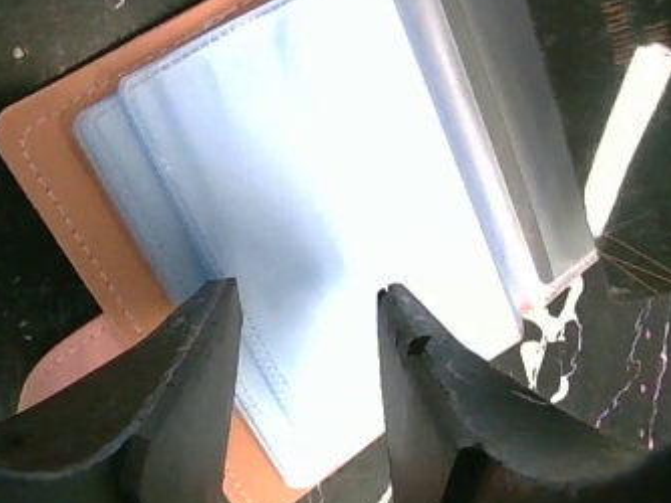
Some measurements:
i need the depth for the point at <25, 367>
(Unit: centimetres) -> 14cm
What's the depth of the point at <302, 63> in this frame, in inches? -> 6in
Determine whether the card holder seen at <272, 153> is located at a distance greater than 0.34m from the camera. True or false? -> false
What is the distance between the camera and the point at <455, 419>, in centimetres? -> 9cm
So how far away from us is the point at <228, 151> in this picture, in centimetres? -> 15cm
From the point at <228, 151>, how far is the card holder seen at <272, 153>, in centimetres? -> 1cm
